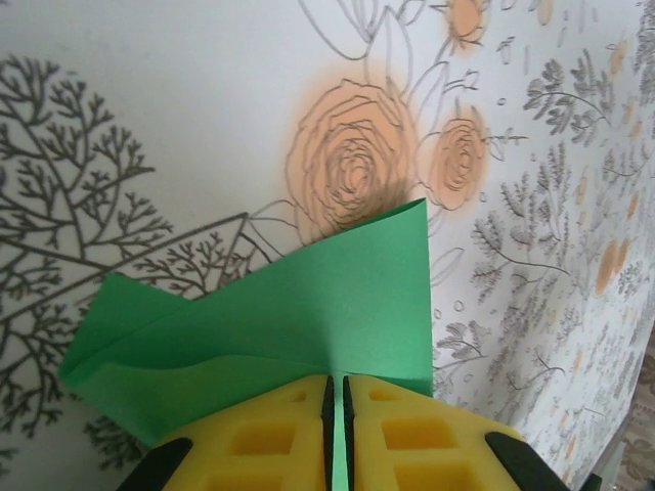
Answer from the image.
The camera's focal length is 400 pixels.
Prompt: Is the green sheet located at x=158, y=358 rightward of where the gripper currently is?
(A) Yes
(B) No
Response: B

